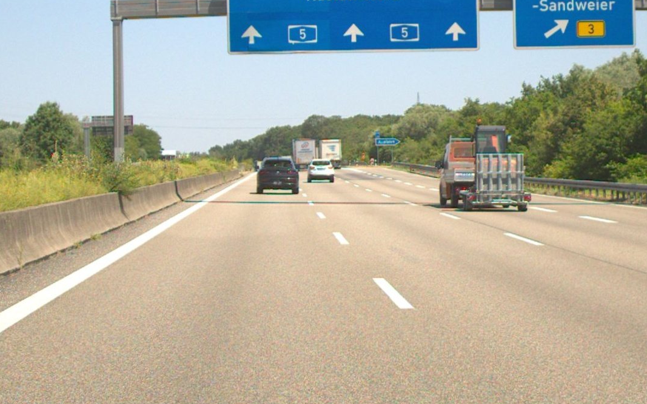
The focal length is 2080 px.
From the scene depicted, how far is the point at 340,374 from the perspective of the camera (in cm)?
1520

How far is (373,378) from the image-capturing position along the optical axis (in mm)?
14840

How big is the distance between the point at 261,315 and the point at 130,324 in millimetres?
1756

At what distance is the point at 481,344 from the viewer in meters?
17.6

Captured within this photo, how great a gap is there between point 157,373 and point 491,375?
95.5 inches

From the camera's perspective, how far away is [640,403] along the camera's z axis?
44.4 ft

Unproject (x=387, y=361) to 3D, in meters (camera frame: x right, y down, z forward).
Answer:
(0.49, 1.22, 16.03)

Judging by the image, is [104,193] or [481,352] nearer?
[481,352]

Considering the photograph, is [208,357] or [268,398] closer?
[268,398]

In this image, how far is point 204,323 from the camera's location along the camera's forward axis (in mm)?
19563

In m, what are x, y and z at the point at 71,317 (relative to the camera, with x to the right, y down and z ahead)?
(-2.43, 1.10, 20.04)

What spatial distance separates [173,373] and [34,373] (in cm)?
99

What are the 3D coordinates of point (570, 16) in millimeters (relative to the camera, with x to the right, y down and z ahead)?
(9113, -6804, 76523)

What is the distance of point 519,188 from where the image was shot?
64.7 m

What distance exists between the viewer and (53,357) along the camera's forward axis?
16066 millimetres

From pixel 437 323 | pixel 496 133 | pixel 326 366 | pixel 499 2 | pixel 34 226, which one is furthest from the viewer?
pixel 499 2

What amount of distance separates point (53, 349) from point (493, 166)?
5308cm

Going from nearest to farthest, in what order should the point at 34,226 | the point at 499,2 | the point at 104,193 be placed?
1. the point at 34,226
2. the point at 104,193
3. the point at 499,2

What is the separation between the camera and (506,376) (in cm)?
1513

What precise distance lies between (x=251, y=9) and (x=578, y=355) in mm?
60269

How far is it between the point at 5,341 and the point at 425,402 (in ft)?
17.6

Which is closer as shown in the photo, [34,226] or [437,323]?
[437,323]

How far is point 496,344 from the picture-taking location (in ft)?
57.6
